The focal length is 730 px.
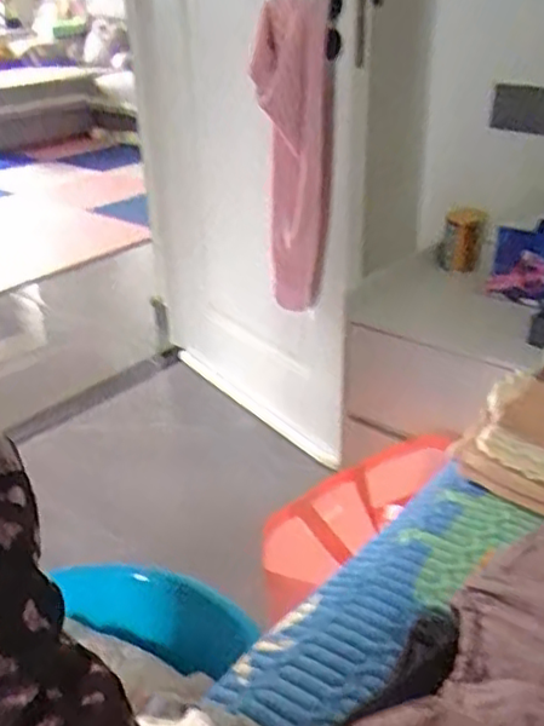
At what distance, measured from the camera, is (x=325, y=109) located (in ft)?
4.145

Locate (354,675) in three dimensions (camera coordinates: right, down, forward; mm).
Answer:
(71, 268, 613)

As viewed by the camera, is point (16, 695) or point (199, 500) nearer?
point (16, 695)

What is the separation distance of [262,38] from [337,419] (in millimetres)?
749

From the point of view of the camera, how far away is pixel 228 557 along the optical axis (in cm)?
178.9

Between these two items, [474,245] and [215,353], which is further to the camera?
[215,353]

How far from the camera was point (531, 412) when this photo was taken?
879mm

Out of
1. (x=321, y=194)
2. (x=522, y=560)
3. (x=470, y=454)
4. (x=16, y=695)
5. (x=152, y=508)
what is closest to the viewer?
(x=16, y=695)

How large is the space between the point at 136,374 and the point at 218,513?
0.539m

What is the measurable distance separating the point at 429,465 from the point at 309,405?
0.456m

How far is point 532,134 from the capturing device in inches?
53.34

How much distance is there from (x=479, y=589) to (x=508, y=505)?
29.4 cm

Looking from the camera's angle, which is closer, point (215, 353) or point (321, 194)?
point (321, 194)

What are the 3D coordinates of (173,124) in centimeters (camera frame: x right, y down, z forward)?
(-23.1, -56.0, 174.4)

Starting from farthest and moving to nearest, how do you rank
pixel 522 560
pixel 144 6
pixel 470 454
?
1. pixel 144 6
2. pixel 470 454
3. pixel 522 560

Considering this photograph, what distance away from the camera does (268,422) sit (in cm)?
183.0

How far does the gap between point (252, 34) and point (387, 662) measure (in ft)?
3.627

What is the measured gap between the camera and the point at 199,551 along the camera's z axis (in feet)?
6.017

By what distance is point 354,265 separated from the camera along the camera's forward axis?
148.6 centimetres

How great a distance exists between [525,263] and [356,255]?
0.317 m

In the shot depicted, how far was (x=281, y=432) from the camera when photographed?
1787mm

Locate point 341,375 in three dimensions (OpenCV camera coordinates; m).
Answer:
(0.141, 0.027, 1.495)

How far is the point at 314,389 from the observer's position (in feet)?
5.299
